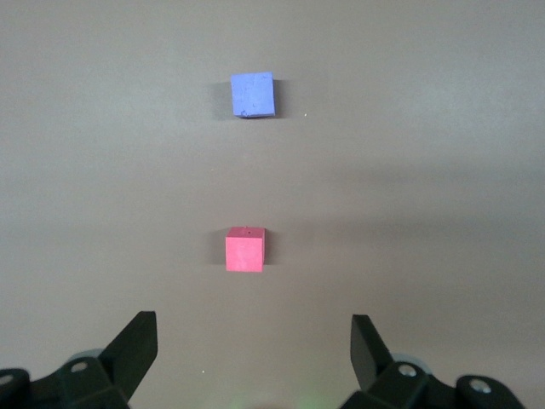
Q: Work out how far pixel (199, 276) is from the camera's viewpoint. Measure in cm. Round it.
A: 62cm
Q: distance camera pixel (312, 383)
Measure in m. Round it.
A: 0.66m
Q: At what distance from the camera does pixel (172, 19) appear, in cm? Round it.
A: 52cm
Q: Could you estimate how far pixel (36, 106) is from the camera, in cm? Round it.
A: 56cm
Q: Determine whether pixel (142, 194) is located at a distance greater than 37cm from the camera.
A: Yes
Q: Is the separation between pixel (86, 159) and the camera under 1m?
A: Yes
